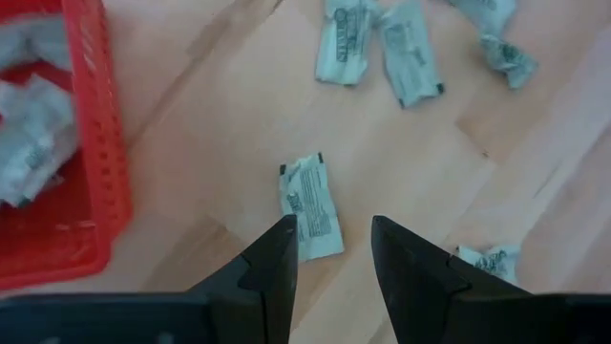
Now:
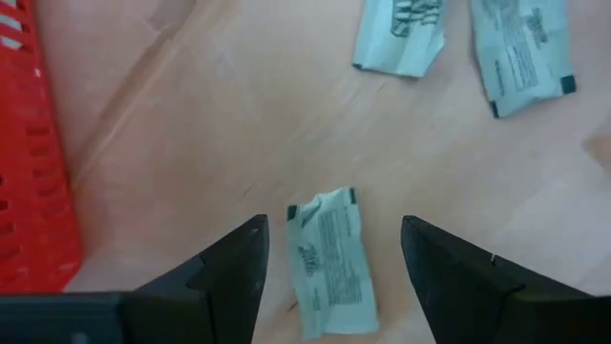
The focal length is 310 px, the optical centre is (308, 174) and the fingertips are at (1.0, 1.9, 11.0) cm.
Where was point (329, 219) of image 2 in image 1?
[306, 175]
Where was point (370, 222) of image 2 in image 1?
[333, 176]
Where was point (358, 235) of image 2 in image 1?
[326, 186]
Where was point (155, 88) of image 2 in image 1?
[190, 91]
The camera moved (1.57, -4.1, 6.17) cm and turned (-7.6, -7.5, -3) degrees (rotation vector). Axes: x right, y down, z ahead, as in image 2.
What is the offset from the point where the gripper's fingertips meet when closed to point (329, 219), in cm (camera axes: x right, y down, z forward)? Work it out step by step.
Same point in image 1: (306, 175)
Lens distortion: small
Corrected for the turn = (306, 175) rotated by (7.6, 7.5, 3) degrees = (348, 134)
Parallax in y = 134 - 219 = -85 px
Pixels from centre = 134 - 174 = -40 px
Depth = (focal length * move down - pixels from centre * move ahead) / parallax = (310 * (-4.1) - (-40) * 6.17) / (-85) = (-1271 - (-246.8)) / (-85) = -1024.2 / (-85) = 12.0 cm
Right of the camera = (x - centre x) * depth / focal length = (329 - 308) * 12.0 / 310 = 0.8 cm
Down from the camera = (y - centre y) * depth / focal length = (219 - 174) * 12.0 / 310 = 1.7 cm
Offset = (right, down, depth) - fingertips = (0.8, 1.7, 12.0) - (1.0, 1.9, 11.0) = (-0.2, -0.2, 1.0) cm
If I closed now, would that point be between the fingertips? maybe
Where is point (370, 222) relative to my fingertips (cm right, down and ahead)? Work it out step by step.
Same point in image 1: (333, 176)
Lens distortion: small
Corrected for the turn = (333, 176) rotated by (7.6, 7.5, 3) degrees = (376, 137)
Parallax in y = 137 - 222 = -85 px
Pixels from centre = 137 - 174 = -37 px
Depth = (focal length * move down - pixels from centre * move ahead) / parallax = (310 * (-4.1) - (-37) * 6.17) / (-85) = (-1271 - (-228.29)) / (-85) = -1042.71 / (-85) = 12.3 cm
Right of the camera = (x - centre x) * depth / focal length = (370 - 308) * 12.3 / 310 = 2.5 cm
Down from the camera = (y - centre y) * depth / focal length = (222 - 174) * 12.3 / 310 = 1.9 cm
Offset = (right, down, depth) - fingertips = (2.5, 1.9, 12.3) - (1.0, 1.9, 11.0) = (1.5, 0.0, 1.3) cm
If I closed now, would that point be between the fingertips? maybe
